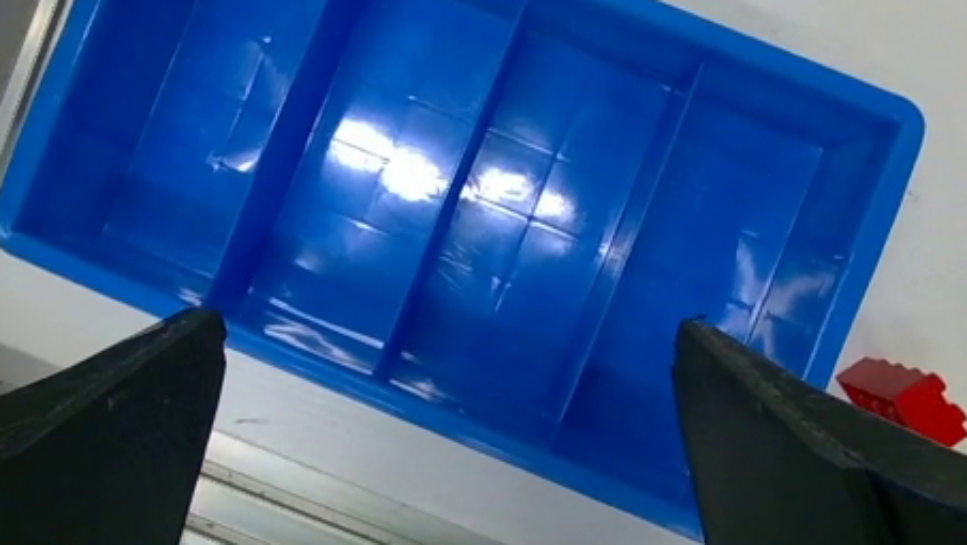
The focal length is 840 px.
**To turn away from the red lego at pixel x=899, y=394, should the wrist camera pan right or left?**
left

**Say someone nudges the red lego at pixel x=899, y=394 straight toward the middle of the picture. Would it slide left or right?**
left

